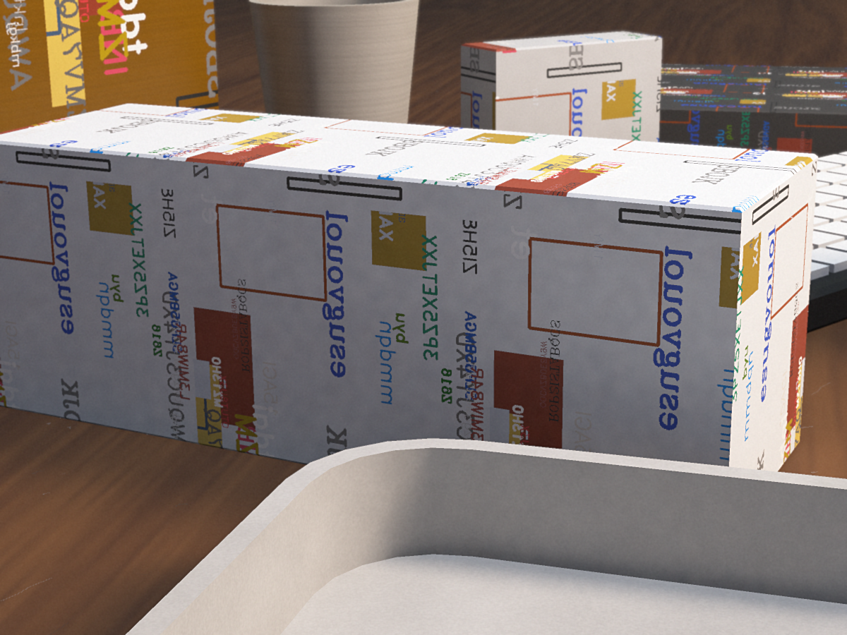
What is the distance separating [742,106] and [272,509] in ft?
1.80

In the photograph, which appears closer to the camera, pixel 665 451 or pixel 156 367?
pixel 665 451

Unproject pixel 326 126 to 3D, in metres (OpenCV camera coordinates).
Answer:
(-0.027, -0.053, 0.417)

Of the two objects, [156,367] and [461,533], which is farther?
[156,367]

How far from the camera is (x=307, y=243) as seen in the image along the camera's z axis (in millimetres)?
364

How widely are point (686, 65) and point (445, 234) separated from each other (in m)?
0.63

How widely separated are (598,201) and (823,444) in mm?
109

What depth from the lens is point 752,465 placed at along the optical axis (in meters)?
0.35

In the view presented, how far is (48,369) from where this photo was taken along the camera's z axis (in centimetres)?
41.3

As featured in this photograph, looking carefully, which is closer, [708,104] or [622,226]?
[622,226]

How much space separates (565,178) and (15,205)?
153 millimetres

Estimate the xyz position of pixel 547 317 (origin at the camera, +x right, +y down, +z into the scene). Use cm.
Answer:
(2.8, 0.0, 34.0)

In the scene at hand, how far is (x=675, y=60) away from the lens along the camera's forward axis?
3.782 ft

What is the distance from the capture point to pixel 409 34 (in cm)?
59.3

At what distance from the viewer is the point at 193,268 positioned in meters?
0.38

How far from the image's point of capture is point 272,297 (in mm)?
373

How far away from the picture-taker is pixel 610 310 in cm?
33.2
